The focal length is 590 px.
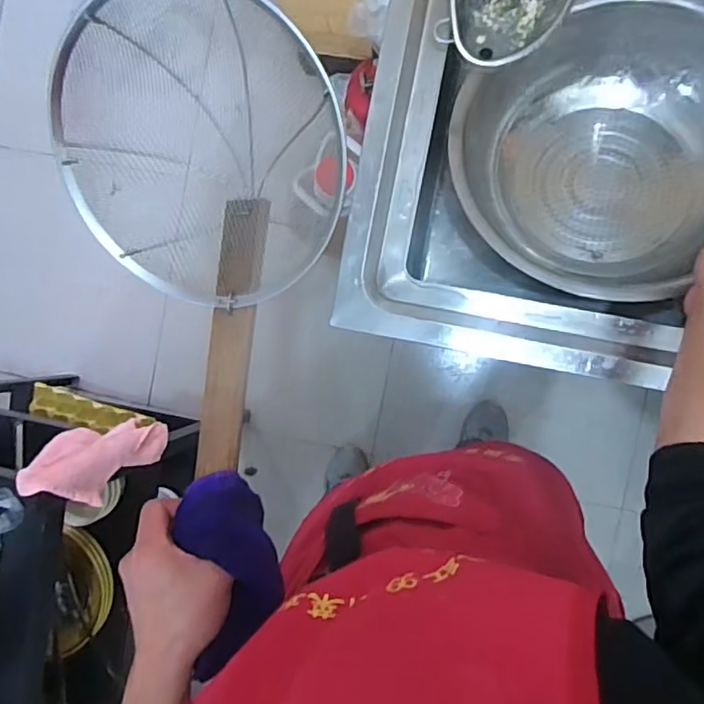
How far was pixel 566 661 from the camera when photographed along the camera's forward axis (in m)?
0.29

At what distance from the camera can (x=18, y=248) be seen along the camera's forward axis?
149.0 cm

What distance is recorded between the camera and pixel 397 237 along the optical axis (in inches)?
25.81

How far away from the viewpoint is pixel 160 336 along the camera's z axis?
4.707 ft

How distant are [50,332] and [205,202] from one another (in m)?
1.13

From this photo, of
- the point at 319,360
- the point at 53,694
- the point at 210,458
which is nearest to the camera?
the point at 210,458

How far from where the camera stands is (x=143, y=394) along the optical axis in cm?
143.8

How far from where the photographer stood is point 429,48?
64.1 centimetres

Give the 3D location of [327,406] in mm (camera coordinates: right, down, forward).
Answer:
(-57, 127, 1371)

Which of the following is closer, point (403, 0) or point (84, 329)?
point (403, 0)

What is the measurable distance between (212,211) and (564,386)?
3.037 feet

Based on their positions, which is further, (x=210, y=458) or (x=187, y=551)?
(x=210, y=458)

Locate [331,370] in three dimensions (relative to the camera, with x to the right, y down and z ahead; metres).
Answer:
(-0.047, 0.042, 1.359)

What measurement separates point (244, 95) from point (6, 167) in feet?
4.17

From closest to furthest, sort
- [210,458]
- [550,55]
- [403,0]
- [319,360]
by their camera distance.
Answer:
[210,458] → [403,0] → [550,55] → [319,360]

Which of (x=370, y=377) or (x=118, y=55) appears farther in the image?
(x=370, y=377)

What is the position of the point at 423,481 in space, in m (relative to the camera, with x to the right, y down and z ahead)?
(0.074, 0.134, 0.607)

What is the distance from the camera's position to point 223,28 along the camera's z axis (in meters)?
0.45

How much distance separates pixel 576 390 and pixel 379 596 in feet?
3.12

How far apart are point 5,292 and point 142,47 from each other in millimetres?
1255

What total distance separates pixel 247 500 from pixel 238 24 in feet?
1.22

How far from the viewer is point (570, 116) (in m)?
0.78

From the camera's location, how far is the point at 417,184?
0.65m
